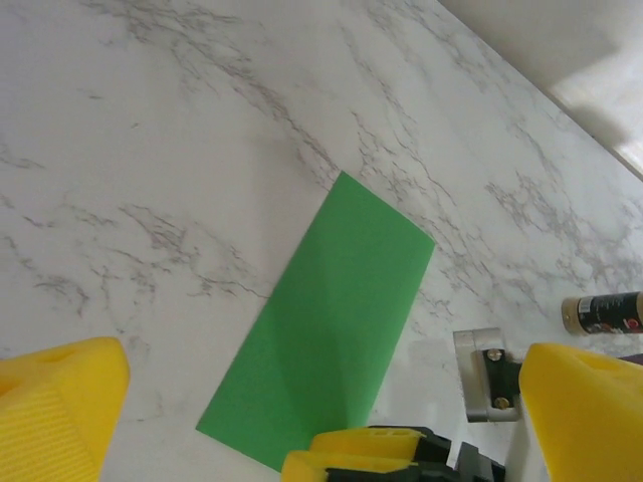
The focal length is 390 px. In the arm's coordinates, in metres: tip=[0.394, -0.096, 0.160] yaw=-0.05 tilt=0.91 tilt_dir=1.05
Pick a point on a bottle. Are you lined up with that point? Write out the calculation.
Bottle: pixel (608, 313)
Going straight down, the gripper lands at: (191, 349)
Error right in the image ≈ 0.354 m
Error up in the image ≈ 0.034 m
Image right, in the arm's axes = (cos(yaw), sin(yaw)) = (cos(-0.05), sin(-0.05)) = (0.999, -0.050)
Image up, in the arm's axes = (-sin(yaw), cos(yaw)) = (0.050, 0.999)
Move = error right * image right + error up * image up = 0.354 * (0.999, -0.050) + 0.034 * (0.050, 0.999) = (0.355, 0.016) m
Goal = tip + move = (0.394, -0.096) + (0.355, 0.016) = (0.749, -0.080) m
Distance to move = sqrt(0.355^2 + 0.016^2) = 0.355 m
Lined up (within 0.02 m)? 0.355 >= 0.02, so no
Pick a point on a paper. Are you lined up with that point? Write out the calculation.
Paper: pixel (304, 376)
Going straight down, the gripper lands at: (191, 349)
Error right in the image ≈ 0.072 m
Error up in the image ≈ -0.015 m
Image right, in the arm's axes = (cos(yaw), sin(yaw)) = (cos(-0.05), sin(-0.05)) = (0.999, -0.050)
Image up, in the arm's axes = (-sin(yaw), cos(yaw)) = (0.050, 0.999)
Move = error right * image right + error up * image up = 0.072 * (0.999, -0.050) + (-0.015) * (0.050, 0.999) = (0.071, -0.019) m
Goal = tip + move = (0.394, -0.096) + (0.071, -0.019) = (0.465, -0.115) m
Distance to move = sqrt(0.071^2 + (-0.019)^2) = 0.073 m
Lined up (within 0.02 m)? 0.073 >= 0.02, so no
